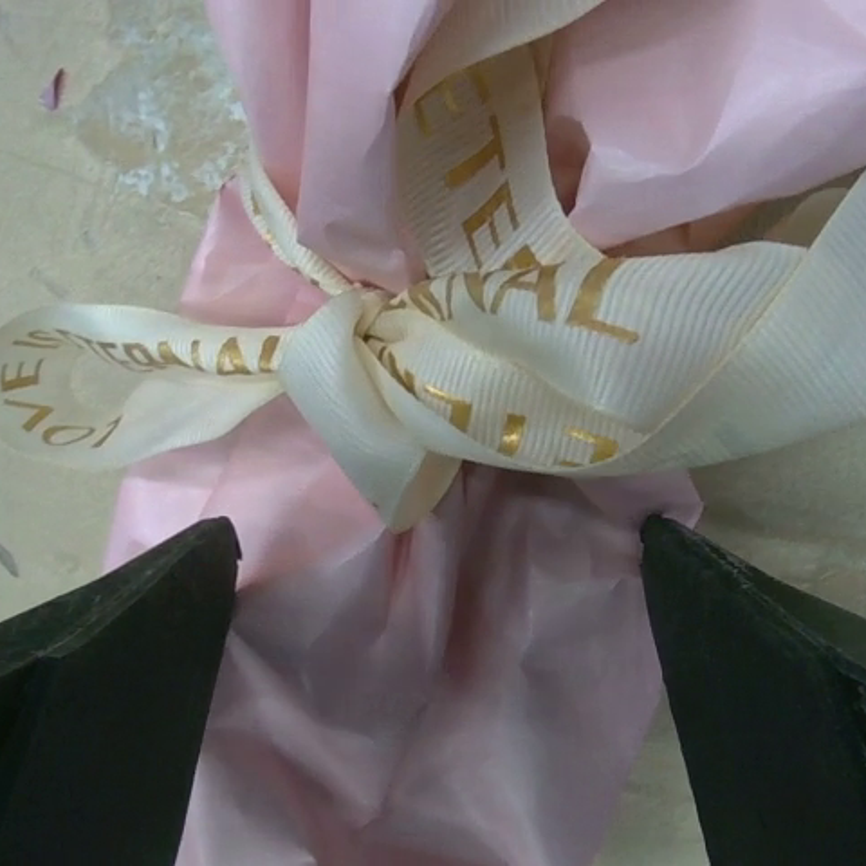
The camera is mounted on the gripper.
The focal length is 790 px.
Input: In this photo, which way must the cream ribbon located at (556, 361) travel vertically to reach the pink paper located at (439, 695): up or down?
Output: Down.
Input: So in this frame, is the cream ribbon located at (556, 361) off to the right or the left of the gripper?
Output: Right.
